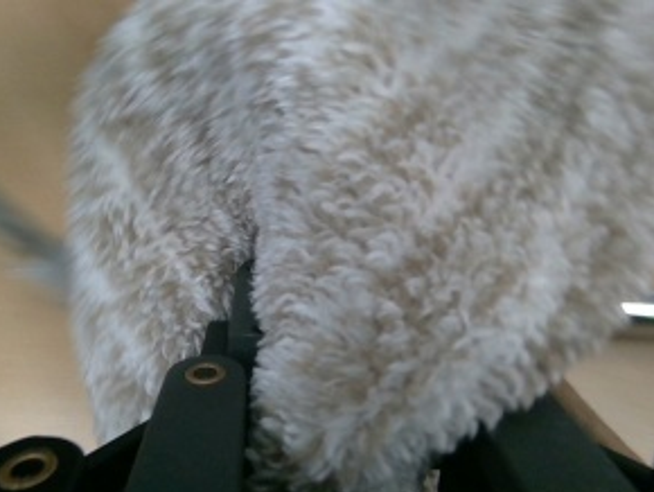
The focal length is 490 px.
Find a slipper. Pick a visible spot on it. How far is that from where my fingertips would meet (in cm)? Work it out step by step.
Where the fingertips would meet: pixel (321, 299), depth ≈ 11.2 cm
Slipper: pixel (393, 226), depth ≈ 7.5 cm
Ahead = object depth − fingertip depth = 7.5 − 11.2 = -3.7 cm
Right of the fingertips ≈ 0.8 cm
Down from the fingertips ≈ -1.3 cm
Straight-line distance = √(ahead² + right² + down²) = √((-3.7)² + 0.8² + (-1.3)²) = 4.0 cm
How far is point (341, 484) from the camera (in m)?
0.07
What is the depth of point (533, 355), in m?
0.07
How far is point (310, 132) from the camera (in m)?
0.08
